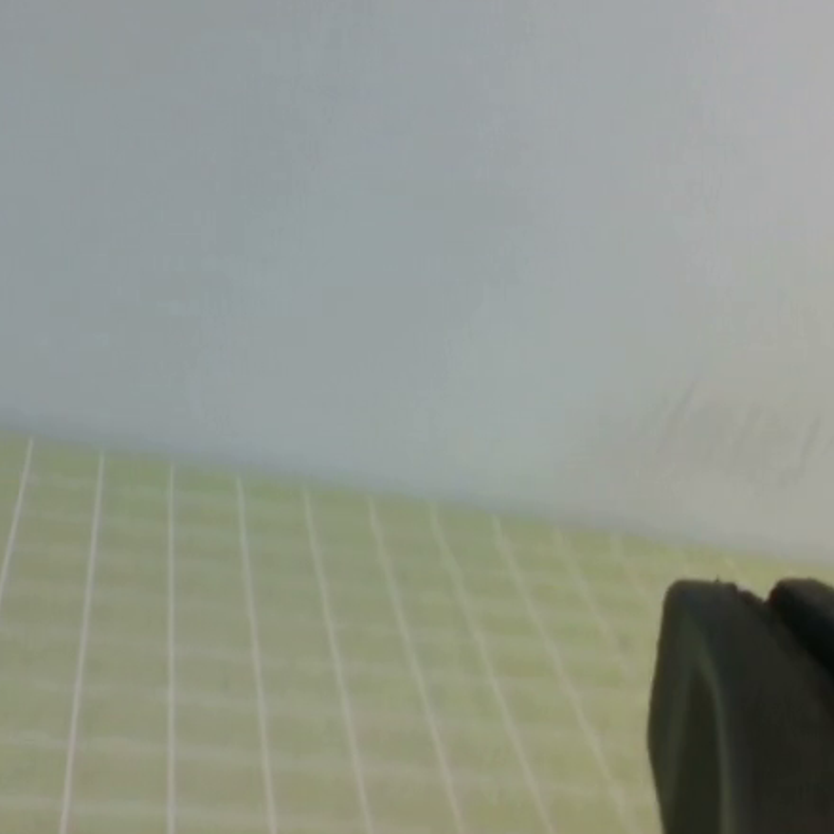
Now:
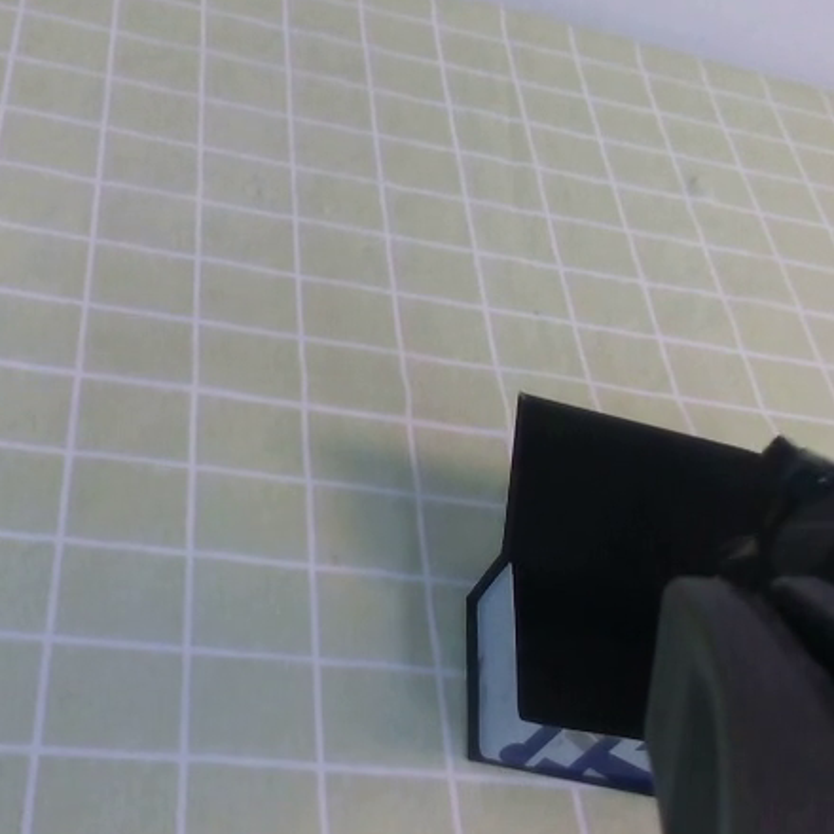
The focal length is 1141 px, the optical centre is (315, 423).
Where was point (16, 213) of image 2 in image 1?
[1, 724]
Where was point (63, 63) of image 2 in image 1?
[46, 584]
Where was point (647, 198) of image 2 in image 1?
[579, 660]
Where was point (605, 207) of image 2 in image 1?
[543, 671]
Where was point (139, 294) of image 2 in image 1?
[116, 792]
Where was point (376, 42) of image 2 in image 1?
[321, 541]
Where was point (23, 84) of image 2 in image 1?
[11, 605]
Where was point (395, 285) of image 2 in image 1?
[356, 761]
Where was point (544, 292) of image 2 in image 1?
[497, 757]
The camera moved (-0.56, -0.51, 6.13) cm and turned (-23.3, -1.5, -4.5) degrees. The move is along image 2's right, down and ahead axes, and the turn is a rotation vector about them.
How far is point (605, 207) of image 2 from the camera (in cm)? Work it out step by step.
Match in image 1: (543, 671)
Lens distortion: small
With the camera's turn undone = (543, 671) rotated by (23.3, 1.5, 4.5) degrees = (571, 219)
Shift in x = 571 - 605 = -34 px
Pixels from centre = 571 - 315 = 256 px
Depth = (focal length × move right - pixels from centre × move ahead) / shift = (1141 × (-0.56) - 256 × 6.13) / (-34) = (-638.96 - 1569.28) / (-34) = -2208.24 / (-34) = 64.9 cm
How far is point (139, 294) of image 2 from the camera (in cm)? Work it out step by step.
Match in image 1: (116, 792)
Lens distortion: small
With the camera's turn undone = (116, 792) rotated by (23.3, 1.5, 4.5) degrees = (146, 301)
Shift in x = 146 - 139 = 7 px, too small to triangulate
Depth by eye ≈ 51.3 cm
